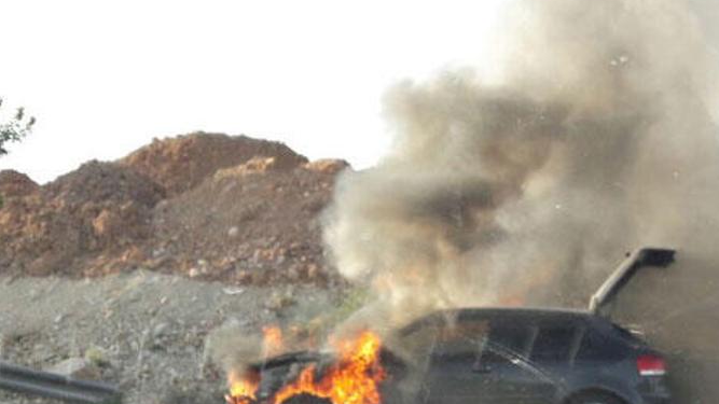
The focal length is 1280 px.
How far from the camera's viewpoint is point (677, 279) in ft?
51.6

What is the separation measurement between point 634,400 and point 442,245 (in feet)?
14.9

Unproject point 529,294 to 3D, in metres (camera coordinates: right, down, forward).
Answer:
(2.14, 1.17, 16.13)

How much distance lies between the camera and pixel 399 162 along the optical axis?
16792 mm

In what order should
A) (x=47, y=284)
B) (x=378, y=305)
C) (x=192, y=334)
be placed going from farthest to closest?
(x=47, y=284) → (x=192, y=334) → (x=378, y=305)

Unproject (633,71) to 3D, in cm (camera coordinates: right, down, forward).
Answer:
(375, -179, 1753)

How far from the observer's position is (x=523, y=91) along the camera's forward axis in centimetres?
1749

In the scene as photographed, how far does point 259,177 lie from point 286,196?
5.63ft

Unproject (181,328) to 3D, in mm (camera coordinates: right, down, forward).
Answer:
(-3022, 2143, 21812)

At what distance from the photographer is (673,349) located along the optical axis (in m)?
14.8

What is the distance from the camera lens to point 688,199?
16654 millimetres

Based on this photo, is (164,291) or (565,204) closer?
(565,204)

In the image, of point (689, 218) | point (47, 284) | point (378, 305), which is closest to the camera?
point (378, 305)

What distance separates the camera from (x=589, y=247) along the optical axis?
53.7ft

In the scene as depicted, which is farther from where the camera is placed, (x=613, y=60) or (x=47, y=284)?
(x=47, y=284)

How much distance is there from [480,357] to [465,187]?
4.74 metres

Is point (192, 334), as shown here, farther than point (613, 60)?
Yes

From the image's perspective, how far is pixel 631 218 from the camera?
16.5m

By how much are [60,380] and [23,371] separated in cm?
50

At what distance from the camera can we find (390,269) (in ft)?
50.6

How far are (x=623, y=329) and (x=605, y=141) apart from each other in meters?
5.37

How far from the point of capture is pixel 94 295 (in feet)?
79.0

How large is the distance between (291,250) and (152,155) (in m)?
10.9
